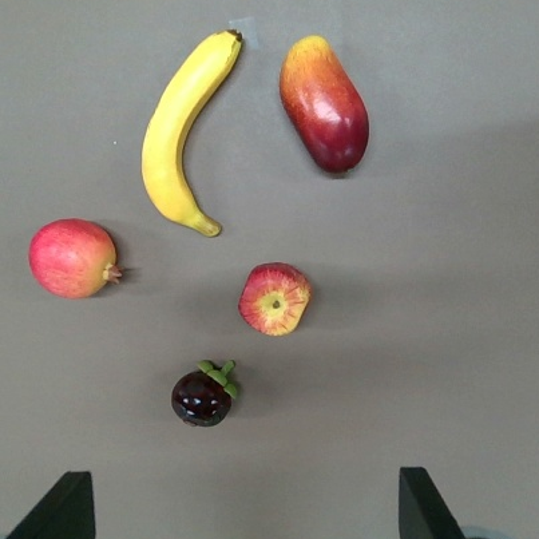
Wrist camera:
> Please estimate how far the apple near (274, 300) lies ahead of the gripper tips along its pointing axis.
32.0 cm
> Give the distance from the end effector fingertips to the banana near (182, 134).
38.8 cm
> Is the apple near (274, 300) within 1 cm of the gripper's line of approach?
No
